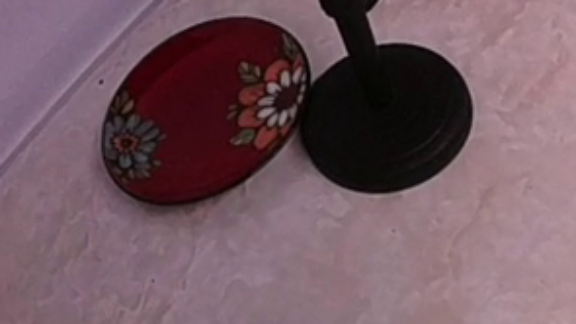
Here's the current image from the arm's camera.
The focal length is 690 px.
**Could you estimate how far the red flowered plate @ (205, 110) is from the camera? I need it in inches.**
Close to 18.6 in.

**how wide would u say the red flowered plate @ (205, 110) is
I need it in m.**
My estimate is 0.160 m.

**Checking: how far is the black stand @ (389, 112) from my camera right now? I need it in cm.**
I'd say 42.2 cm.

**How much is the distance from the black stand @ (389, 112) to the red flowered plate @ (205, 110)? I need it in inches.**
That's roughly 5.4 in.

